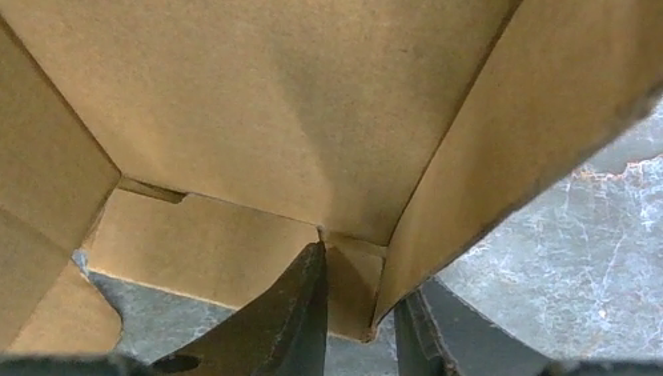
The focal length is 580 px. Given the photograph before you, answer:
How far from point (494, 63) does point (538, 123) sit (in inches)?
0.73

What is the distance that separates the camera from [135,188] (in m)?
0.17

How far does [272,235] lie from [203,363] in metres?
0.09

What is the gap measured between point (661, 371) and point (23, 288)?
14.9 centimetres

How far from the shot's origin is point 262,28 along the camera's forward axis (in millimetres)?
89

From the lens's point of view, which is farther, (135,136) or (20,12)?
(135,136)

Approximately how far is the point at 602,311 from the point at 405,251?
0.243 ft

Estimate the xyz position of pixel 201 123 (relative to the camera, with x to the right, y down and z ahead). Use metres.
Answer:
(-0.027, -0.014, 0.123)

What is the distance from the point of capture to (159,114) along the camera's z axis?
12.5 centimetres

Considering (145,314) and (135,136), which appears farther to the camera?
(145,314)

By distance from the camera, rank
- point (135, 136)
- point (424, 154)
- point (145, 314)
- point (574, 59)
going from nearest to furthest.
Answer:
point (574, 59) < point (424, 154) < point (135, 136) < point (145, 314)

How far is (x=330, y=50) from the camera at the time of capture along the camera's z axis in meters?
0.09

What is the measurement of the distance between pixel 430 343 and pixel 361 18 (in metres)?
0.05

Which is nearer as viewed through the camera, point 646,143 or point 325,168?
point 325,168

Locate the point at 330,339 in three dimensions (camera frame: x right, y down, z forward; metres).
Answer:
(0.000, 0.041, 0.158)

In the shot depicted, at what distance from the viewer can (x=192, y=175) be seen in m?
0.15

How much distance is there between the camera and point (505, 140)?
0.07m

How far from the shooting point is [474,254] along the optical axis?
6.37 inches

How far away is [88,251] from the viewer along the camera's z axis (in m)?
0.16

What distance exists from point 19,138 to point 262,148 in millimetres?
50

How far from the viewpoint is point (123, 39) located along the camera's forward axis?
10.2 centimetres

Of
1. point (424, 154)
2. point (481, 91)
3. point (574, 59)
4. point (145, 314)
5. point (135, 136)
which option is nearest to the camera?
point (574, 59)

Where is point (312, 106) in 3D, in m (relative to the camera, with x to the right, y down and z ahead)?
(-0.003, -0.015, 0.106)
